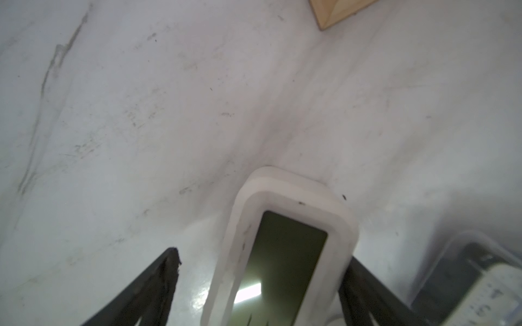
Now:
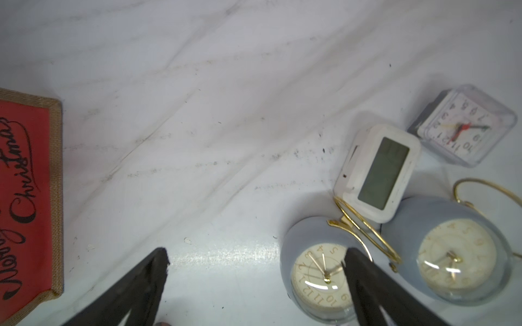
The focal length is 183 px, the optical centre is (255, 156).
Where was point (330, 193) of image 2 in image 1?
out of view
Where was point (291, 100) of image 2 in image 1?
[188, 301]
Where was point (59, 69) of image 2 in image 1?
out of view
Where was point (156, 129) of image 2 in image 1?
out of view
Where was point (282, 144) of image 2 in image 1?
out of view
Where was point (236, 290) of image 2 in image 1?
out of view
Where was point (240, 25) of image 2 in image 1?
[45, 198]
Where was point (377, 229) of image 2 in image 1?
out of view
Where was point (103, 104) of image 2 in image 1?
out of view
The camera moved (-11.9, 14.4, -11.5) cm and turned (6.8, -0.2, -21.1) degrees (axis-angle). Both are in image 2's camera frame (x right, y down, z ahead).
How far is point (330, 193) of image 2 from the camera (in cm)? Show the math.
In image 1: out of view, so can't triangulate
Estimated depth ≈ 21.9 cm
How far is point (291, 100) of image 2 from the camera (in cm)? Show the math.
In image 1: (188, 301)
Lens distortion: small, but non-square pixels can throw off triangulation
Estimated depth ≈ 22.5 cm
